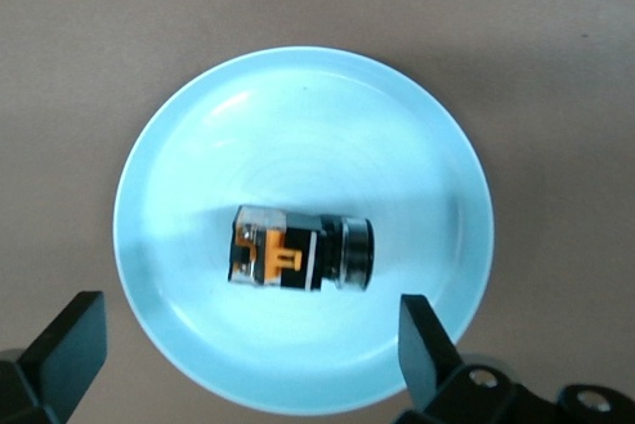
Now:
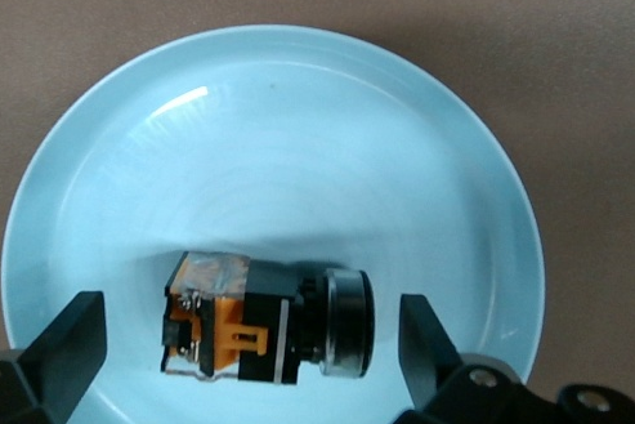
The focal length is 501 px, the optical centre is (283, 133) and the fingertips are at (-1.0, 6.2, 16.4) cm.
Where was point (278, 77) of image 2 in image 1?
[309, 83]
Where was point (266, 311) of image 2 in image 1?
[301, 240]
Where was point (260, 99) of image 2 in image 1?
[296, 98]
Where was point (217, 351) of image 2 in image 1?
[266, 267]
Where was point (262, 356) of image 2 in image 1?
[297, 271]
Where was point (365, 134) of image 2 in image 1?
[370, 124]
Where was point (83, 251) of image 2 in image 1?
[169, 204]
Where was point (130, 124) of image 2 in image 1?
[204, 114]
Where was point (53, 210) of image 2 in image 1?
[150, 175]
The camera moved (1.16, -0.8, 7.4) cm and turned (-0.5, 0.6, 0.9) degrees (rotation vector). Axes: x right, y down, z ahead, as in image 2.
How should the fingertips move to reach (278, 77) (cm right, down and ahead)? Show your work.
Match in image 1: (309, 83)
Lens distortion: small
Corrected for the turn = (309, 83) rotated by (0.5, -0.6, -0.9) degrees = (303, 78)
Shift in x = 303 - 278 = 25 px
Pixels from centre = 303 - 283 = 20 px
Depth = (focal length · move right - pixels from centre · move ahead) / shift = (501 · 1.16 - 20 · 7.4) / 25 = (581.16 - 148) / 25 = 433.16 / 25 = 17.3 cm
Right of the camera = (x - centre x) · depth / focal length = (278 - 283) · 17.3 / 501 = -0.2 cm
Down from the camera = (y - centre y) · depth / focal length = (77 - 133) · 17.3 / 501 = -1.9 cm
Offset = (right, down, depth) - fingertips = (-0.2, -1.9, 17.3) - (-1.0, 6.2, 16.4) = (0.8, -8.1, 0.9) cm
Would closing now pinch that exact spot? no
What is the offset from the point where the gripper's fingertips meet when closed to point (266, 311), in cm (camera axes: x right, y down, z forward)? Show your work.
Match in image 1: (301, 240)
Lens distortion: small
Corrected for the turn = (301, 240) rotated by (0.5, -0.6, -0.9) degrees = (297, 235)
Shift in y = 235 - 311 = -76 px
Pixels from centre = 235 - 133 = 102 px
Depth = (focal length · move down - pixels from centre · move ahead) / shift = (501 · (-0.8) - 102 · 7.4) / (-76) = (-400.8 - 754.8) / (-76) = -1155.6 / (-76) = 15.2 cm
Right of the camera = (x - centre x) · depth / focal length = (266 - 283) · 15.2 / 501 = -0.5 cm
Down from the camera = (y - centre y) · depth / focal length = (311 - 133) · 15.2 / 501 = 5.4 cm
Offset = (right, down, depth) - fingertips = (-0.5, 5.4, 15.2) - (-1.0, 6.2, 16.4) = (0.5, -0.8, -1.2) cm
Would closing now pinch that exact spot? yes
